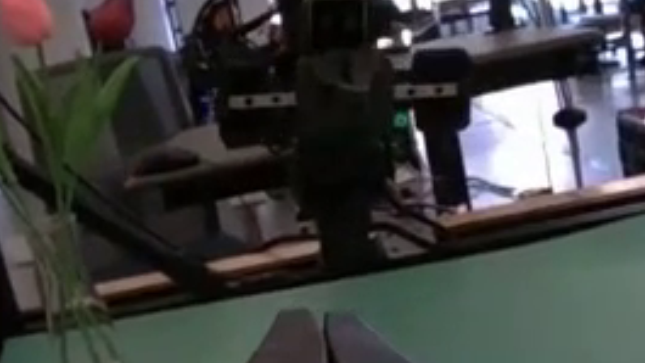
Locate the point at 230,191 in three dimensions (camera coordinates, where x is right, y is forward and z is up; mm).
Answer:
(-149, 1244, -16)

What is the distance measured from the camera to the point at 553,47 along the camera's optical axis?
1226 mm

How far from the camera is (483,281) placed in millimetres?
683

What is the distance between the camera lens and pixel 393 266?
0.753 metres

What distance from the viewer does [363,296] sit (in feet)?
2.300

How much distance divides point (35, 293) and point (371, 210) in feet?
1.130

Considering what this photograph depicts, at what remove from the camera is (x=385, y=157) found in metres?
0.745

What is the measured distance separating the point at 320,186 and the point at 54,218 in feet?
0.812

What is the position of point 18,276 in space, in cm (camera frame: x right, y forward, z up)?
(-31.7, 79.3, -9.9)

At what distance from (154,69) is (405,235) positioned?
1.562 meters

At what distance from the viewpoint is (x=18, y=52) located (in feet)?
1.829

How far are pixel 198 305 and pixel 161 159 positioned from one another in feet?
1.838

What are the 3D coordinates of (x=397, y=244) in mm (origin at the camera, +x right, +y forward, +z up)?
(71, 776, -62)

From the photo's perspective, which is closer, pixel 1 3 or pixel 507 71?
pixel 1 3

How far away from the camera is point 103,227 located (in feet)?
2.444

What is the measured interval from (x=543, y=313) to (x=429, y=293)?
0.351 ft

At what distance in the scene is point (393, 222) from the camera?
0.777 m

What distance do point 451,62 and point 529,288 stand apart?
194mm

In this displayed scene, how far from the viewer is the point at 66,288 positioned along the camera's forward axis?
2.133ft
